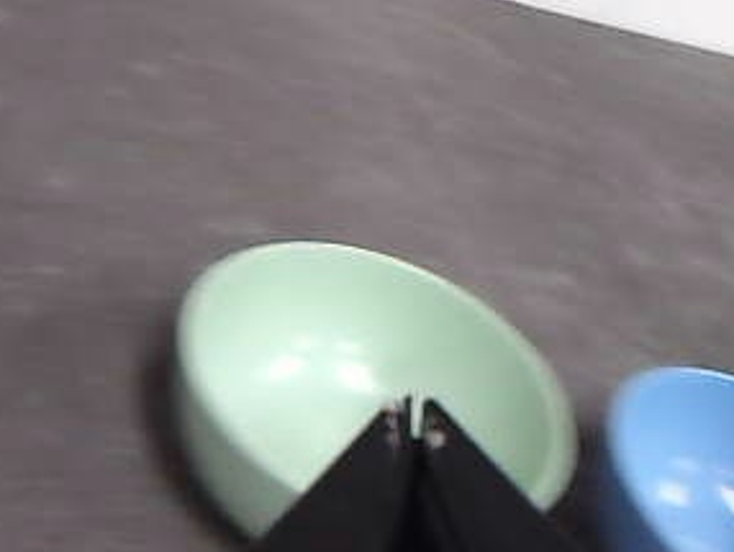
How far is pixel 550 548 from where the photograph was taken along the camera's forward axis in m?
0.096

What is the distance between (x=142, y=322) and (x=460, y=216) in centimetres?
21.4

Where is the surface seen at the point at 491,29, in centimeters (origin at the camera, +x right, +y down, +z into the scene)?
(9.2, -18.3, 85.1)

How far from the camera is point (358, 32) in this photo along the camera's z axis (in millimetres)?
757

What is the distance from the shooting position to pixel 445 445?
118 millimetres

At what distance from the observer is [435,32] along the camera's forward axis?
80.9cm

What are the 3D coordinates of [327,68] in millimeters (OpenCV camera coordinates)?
(-24, -125, 693)

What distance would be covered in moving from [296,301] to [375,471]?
0.321 metres

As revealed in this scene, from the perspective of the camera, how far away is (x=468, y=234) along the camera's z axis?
0.600 meters

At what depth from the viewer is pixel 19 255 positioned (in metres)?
0.457

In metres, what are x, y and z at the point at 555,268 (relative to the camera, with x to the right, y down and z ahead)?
(0.099, -0.004, 0.609)

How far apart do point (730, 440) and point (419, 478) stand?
394 mm

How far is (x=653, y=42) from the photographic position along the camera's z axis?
3.192ft

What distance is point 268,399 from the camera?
1.389 feet

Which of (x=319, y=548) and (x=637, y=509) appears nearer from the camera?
(x=319, y=548)

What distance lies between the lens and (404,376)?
17.63 inches

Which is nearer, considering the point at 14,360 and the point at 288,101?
the point at 14,360

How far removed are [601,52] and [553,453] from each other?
576 mm

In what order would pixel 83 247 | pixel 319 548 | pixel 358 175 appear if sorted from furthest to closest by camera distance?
pixel 358 175
pixel 83 247
pixel 319 548

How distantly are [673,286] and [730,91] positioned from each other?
14.64 inches

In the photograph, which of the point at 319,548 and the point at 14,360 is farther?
the point at 14,360

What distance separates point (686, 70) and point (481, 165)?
0.359 meters

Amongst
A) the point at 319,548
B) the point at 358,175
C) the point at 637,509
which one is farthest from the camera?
the point at 358,175
